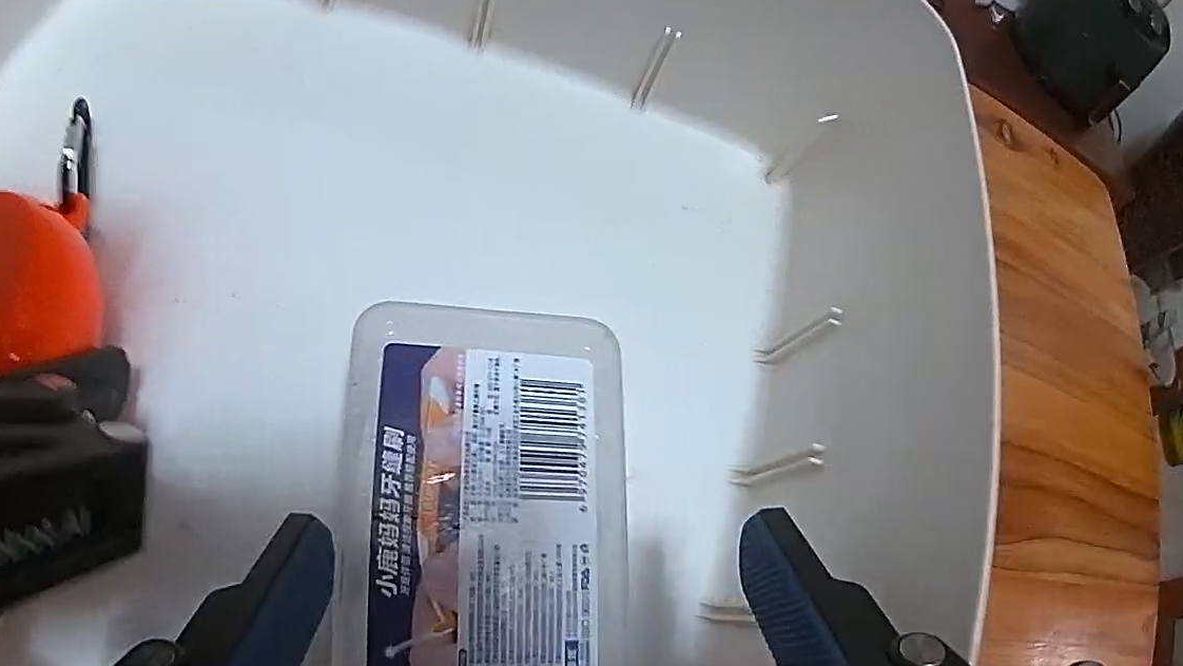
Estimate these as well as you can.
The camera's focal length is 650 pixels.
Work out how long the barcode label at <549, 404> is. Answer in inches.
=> 1
